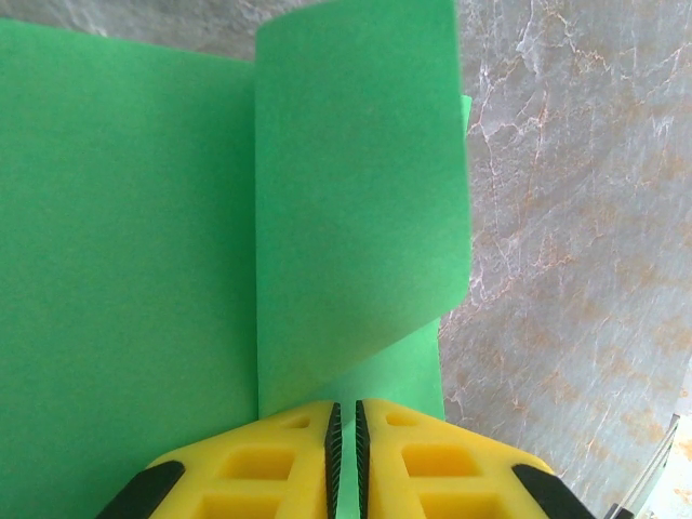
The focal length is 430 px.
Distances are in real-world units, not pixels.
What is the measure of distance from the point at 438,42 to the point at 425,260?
0.036m

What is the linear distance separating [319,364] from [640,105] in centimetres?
18.2

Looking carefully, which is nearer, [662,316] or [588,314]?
[588,314]

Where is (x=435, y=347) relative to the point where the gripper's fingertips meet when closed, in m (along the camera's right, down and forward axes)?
(0.023, -0.012, 0.017)

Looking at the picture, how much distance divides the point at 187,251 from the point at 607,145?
0.543 ft

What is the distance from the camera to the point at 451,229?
0.079 m

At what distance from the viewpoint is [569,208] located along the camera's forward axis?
152mm

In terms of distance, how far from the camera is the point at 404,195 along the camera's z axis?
0.073 m

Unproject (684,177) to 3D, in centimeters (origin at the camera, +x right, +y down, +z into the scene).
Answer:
(21.0, -5.0, 25.7)

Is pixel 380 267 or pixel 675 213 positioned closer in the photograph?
pixel 380 267

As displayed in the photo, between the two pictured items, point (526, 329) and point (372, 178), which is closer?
point (372, 178)

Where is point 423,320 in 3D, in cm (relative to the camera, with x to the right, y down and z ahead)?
(1.6, 1.2, 8.4)

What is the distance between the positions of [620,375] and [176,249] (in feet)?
0.992

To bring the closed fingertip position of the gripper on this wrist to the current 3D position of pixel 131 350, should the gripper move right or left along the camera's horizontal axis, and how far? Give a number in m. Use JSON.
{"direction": "left", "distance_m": 0.031}

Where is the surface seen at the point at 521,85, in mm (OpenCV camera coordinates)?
(48, -46, 112)

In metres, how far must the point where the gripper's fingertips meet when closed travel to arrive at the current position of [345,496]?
0.021

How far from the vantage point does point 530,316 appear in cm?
15.3

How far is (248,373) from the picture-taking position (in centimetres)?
7.5

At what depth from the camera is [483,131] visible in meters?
0.106

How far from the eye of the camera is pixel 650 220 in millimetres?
230

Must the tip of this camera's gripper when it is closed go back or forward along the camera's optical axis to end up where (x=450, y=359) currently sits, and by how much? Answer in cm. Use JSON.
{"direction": "forward", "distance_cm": 2.9}

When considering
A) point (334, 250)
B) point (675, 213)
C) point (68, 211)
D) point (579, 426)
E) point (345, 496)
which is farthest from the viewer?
point (675, 213)

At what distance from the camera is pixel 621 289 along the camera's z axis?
0.224m

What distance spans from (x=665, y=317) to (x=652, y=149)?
0.627ft

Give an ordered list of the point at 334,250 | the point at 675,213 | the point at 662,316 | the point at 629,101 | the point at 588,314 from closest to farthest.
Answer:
the point at 334,250 < the point at 629,101 < the point at 588,314 < the point at 675,213 < the point at 662,316

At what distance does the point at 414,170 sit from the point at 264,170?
0.083 feet

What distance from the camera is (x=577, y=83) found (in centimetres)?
13.3
